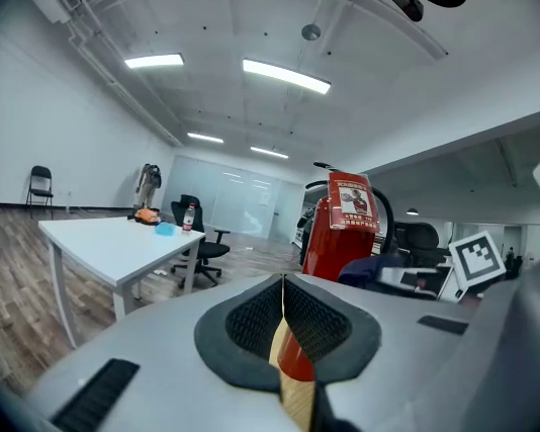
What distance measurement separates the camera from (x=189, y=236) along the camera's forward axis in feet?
3.534

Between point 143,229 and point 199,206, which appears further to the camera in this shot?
point 199,206

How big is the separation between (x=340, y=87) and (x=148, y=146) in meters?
5.695

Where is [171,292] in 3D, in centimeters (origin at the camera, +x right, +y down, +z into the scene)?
(-106.8, 84.7, 144.5)

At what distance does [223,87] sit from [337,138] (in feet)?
11.138

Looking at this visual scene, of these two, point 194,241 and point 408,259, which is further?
point 194,241

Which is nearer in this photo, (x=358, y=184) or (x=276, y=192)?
(x=358, y=184)

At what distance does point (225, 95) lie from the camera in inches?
129.04

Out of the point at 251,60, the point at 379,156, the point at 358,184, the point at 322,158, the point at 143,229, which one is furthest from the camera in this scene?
the point at 322,158

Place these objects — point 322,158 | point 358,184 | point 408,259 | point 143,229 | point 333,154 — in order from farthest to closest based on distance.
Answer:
1. point 322,158
2. point 333,154
3. point 143,229
4. point 408,259
5. point 358,184

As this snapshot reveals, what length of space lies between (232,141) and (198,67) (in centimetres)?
300.0

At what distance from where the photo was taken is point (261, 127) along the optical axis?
4651 millimetres

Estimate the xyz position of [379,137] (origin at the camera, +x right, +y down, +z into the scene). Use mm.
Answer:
(2024, -1432, 2178)

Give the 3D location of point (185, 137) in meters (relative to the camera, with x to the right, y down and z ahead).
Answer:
(-3.352, -2.994, 5.107)

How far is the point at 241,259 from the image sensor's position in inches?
119.92

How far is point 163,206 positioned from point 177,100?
12.488 feet

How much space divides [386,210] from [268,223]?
514.2cm

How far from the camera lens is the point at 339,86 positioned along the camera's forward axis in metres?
2.188

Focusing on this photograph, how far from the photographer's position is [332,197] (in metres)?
0.251

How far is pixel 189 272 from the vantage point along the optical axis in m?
1.177

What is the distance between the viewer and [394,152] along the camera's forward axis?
1812mm

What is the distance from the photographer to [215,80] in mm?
2721

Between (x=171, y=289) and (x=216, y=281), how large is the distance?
0.620m
